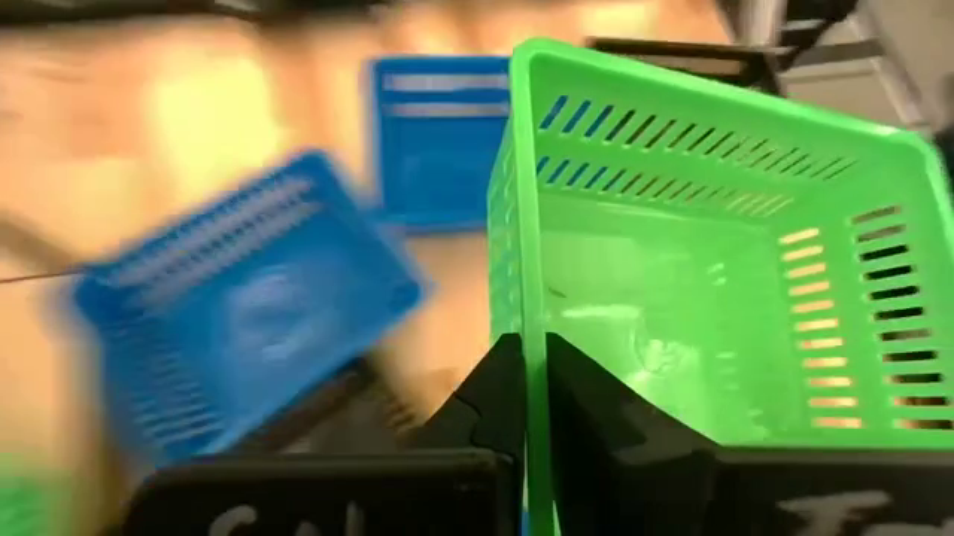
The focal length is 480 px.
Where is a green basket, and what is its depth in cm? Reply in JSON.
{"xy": [720, 218], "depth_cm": 20.1}
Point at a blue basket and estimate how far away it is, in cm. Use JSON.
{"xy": [233, 311], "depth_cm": 29.7}
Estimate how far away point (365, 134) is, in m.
0.348
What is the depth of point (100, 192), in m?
0.311
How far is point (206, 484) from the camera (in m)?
0.035
